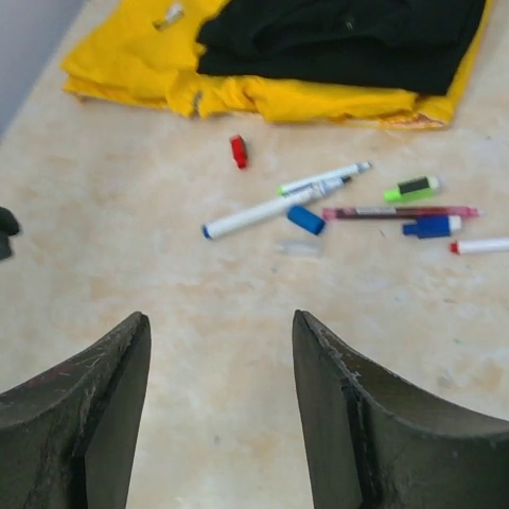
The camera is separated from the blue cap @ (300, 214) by 38.3 cm.
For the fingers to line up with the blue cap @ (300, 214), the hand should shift 6.0 cm to the right.
